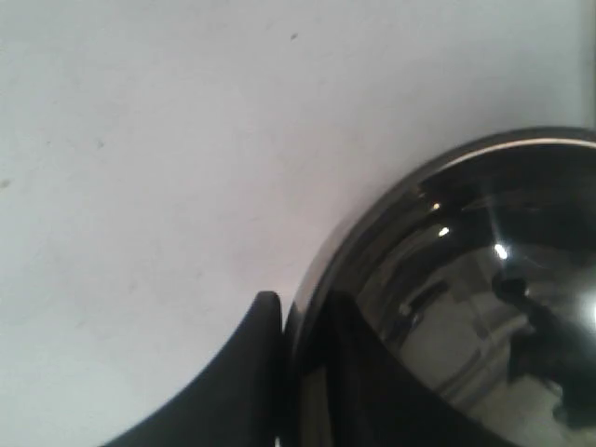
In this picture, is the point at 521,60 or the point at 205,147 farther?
the point at 521,60

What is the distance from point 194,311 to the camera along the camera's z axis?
135 millimetres

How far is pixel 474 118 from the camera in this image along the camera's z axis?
154 millimetres

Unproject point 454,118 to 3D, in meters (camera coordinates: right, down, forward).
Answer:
(0.052, -0.028, 0.152)

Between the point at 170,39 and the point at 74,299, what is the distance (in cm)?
7.5

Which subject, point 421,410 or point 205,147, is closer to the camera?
point 421,410

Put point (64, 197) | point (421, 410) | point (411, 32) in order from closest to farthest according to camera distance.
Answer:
point (421, 410) < point (64, 197) < point (411, 32)

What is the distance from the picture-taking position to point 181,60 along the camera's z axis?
0.12m

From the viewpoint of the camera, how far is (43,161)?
0.12 metres

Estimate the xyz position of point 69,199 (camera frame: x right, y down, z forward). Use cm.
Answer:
(-6.0, -0.1, 12.2)

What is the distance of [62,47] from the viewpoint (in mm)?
117

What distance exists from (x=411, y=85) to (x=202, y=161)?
0.229ft

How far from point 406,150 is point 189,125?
69 millimetres

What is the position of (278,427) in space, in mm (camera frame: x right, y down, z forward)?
(-4, 50, 102)

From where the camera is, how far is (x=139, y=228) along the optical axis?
12.8cm

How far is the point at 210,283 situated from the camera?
0.14 m

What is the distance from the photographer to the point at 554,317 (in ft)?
0.45

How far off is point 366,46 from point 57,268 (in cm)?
10.8

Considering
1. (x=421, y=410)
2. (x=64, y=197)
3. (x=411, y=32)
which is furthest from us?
(x=411, y=32)

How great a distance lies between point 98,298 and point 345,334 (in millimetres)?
73

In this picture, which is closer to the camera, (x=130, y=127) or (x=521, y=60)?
(x=130, y=127)

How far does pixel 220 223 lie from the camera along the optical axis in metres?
0.13

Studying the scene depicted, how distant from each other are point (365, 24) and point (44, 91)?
0.298 feet
